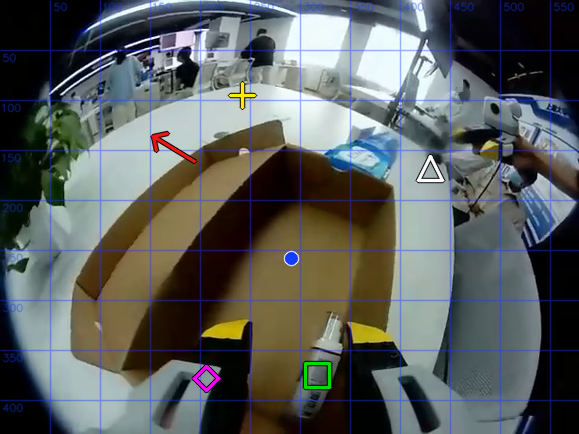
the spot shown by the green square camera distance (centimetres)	13.6
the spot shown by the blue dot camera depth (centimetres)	23.3
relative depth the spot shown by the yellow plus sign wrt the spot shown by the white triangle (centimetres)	11.5
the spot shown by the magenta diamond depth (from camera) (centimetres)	4.9
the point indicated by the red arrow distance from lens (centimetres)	37.5
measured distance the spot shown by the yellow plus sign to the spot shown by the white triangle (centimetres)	82.7
